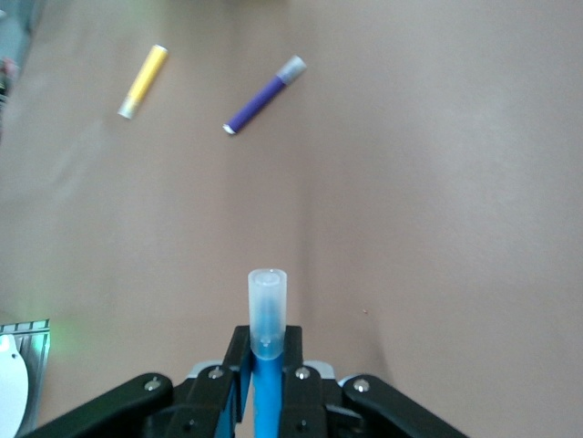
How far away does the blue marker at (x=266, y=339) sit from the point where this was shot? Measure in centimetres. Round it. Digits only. 15
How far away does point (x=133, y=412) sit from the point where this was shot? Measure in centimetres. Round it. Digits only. 10
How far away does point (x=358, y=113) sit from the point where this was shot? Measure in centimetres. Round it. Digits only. 40
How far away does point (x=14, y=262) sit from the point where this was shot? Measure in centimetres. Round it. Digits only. 62
